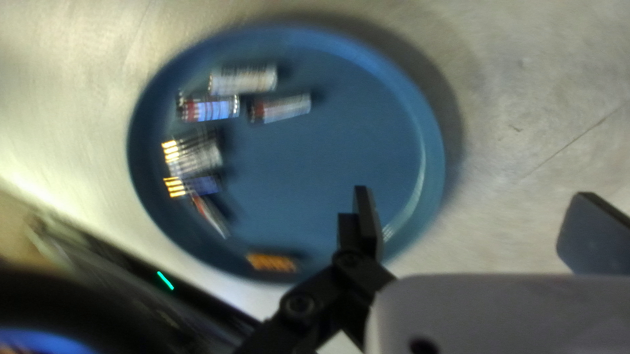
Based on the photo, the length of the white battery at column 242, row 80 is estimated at 5 cm.
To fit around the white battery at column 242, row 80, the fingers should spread 2 cm.
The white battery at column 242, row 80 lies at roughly 24 cm from the camera.
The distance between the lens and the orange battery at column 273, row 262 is 34 cm.
